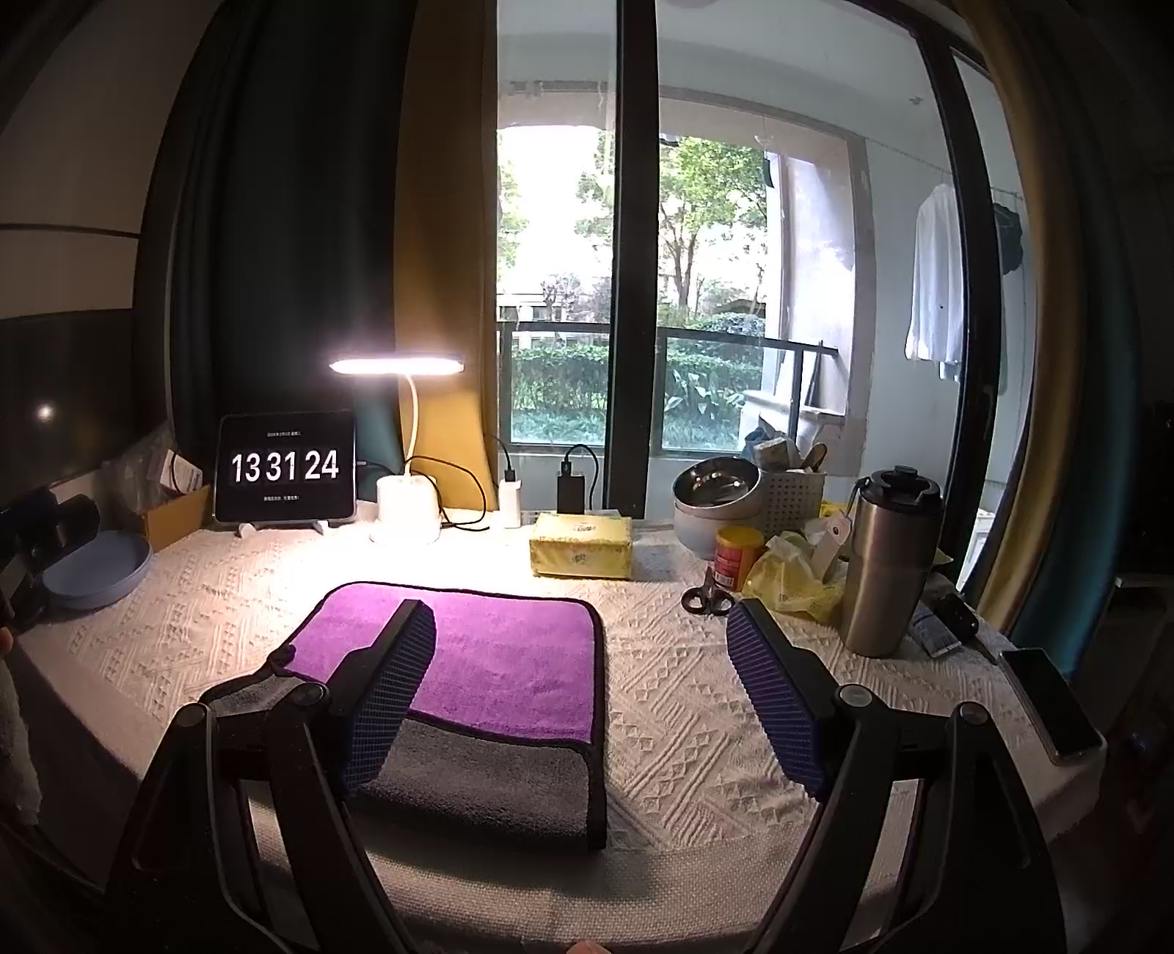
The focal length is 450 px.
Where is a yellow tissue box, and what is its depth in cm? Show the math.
Position in the image: (569, 544)
Endpoints: (529, 543), (631, 548)
Size in the image = √((631 - 529)² + (548 - 543)²) = 102 px
Physical size ≈ 11.7 cm
Depth = focal length × physical size / size in the image = 450 × 11.7 / 102 = 51.6 cm
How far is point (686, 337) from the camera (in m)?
2.26
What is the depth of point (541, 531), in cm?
53.4
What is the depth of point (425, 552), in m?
0.58
